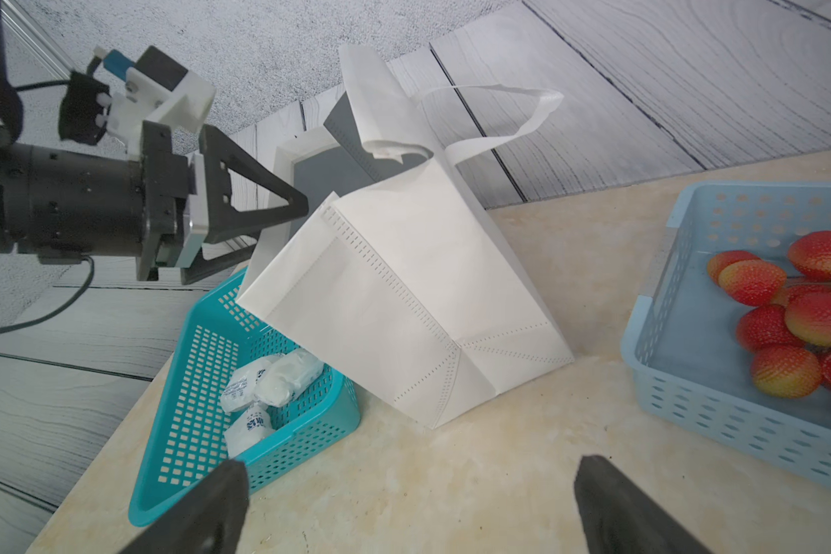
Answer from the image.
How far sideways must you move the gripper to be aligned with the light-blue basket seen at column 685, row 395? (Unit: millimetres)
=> 190 mm right
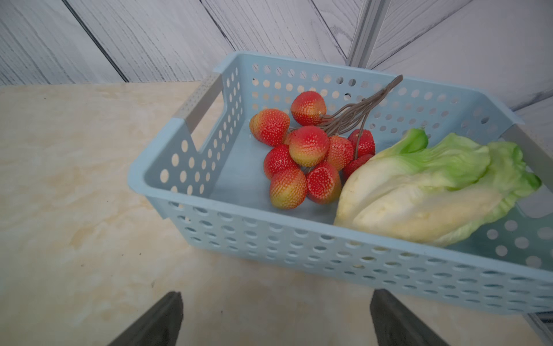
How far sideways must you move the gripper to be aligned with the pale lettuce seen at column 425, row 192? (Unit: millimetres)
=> 106 mm right
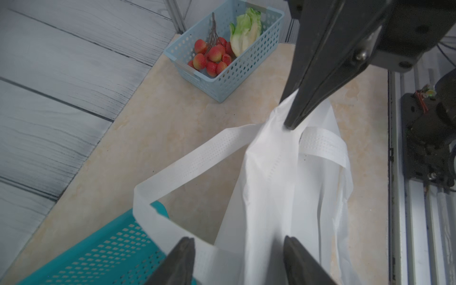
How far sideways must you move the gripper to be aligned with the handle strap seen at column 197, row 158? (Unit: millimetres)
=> 34 mm left
